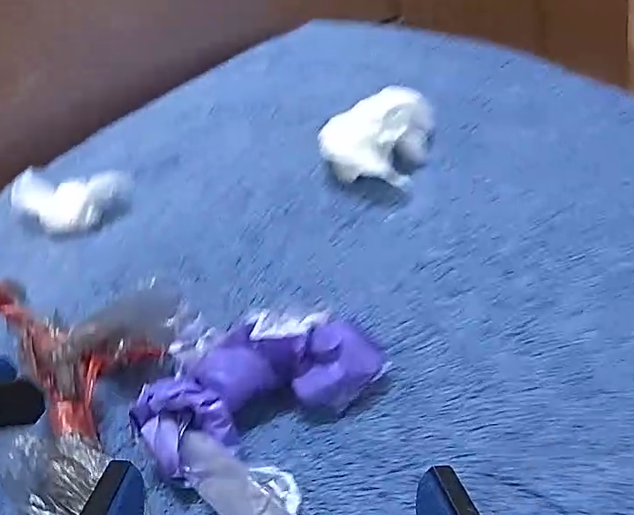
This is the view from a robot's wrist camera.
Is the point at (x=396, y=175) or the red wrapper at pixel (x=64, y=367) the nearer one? the red wrapper at pixel (x=64, y=367)
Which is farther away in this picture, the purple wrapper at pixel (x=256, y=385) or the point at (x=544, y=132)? the point at (x=544, y=132)
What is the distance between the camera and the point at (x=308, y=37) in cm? around 52.2 centimetres
